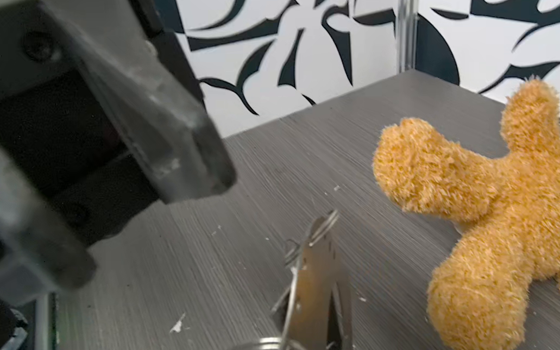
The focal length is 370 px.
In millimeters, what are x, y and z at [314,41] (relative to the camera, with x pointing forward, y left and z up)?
(749, -75, 255)

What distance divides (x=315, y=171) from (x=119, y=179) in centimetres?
41.3

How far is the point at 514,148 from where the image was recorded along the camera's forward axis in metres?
0.341

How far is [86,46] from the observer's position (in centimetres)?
10.2

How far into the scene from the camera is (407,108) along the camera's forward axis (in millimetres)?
653

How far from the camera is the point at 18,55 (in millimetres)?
117

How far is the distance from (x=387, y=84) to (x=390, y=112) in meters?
0.129

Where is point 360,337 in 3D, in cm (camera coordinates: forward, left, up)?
(31.7, -7.3, -13.6)

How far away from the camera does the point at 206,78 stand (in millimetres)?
692

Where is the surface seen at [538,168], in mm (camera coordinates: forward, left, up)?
(306, -242, 6)

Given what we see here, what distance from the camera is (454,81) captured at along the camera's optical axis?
2.445 ft

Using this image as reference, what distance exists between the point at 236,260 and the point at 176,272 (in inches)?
2.55

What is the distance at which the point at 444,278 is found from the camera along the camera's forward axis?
0.842 ft

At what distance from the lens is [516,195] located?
0.298 m

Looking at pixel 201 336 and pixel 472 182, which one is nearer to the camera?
pixel 472 182

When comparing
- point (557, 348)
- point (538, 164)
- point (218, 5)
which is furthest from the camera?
point (218, 5)

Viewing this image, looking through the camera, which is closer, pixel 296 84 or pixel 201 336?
pixel 201 336

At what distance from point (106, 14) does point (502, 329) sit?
26.2cm

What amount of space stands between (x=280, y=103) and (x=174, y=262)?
42.2 cm

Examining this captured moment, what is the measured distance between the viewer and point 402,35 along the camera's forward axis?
817 mm

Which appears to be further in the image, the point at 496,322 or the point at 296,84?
the point at 296,84

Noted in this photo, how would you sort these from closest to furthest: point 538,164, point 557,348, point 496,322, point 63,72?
point 63,72
point 496,322
point 557,348
point 538,164

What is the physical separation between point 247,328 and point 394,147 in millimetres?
207
